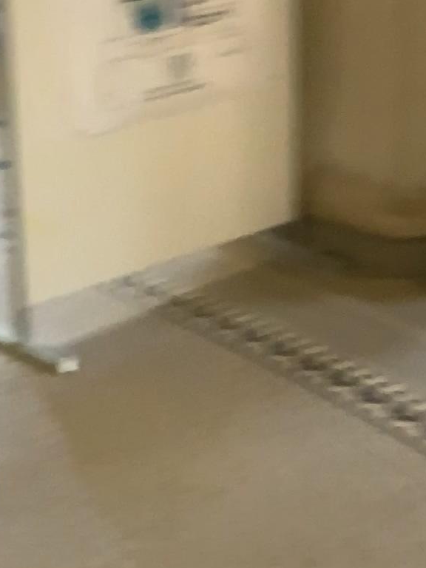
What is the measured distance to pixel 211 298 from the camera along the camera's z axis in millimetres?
3987

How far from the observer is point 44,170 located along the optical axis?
3441mm

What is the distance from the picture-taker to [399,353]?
3.60m

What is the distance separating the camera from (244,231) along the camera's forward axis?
4177mm

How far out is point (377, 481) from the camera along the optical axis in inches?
115

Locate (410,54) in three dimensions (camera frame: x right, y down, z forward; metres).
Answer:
(0.66, -0.77, 4.00)

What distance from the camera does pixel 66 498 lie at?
282 centimetres

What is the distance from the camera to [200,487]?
288 centimetres

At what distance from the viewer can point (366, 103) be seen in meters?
4.11

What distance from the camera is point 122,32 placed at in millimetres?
3532
